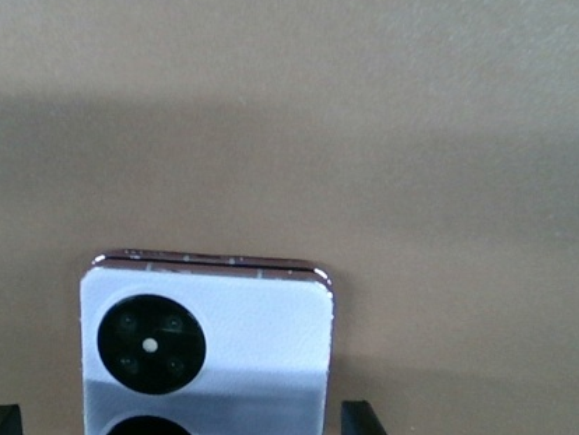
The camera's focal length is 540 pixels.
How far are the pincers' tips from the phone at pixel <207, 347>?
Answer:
It's 28 millimeters.
